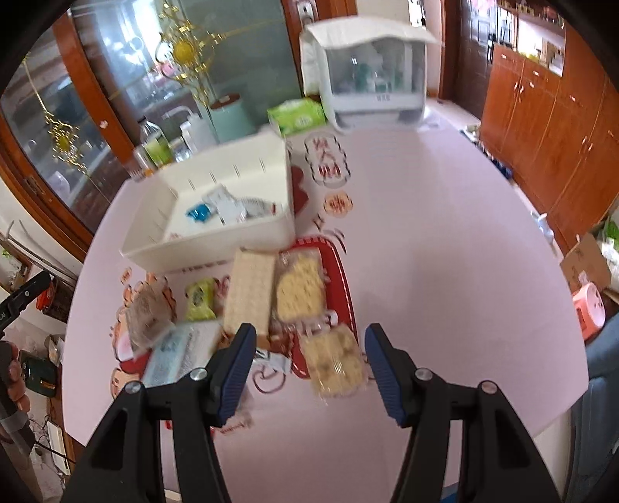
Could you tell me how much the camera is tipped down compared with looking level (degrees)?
about 55 deg
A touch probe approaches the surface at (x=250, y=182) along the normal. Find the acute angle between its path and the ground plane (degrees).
about 88 deg
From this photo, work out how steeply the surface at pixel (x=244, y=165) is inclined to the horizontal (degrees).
about 85 deg
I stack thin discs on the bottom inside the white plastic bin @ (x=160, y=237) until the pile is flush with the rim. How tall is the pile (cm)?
about 8.3 cm
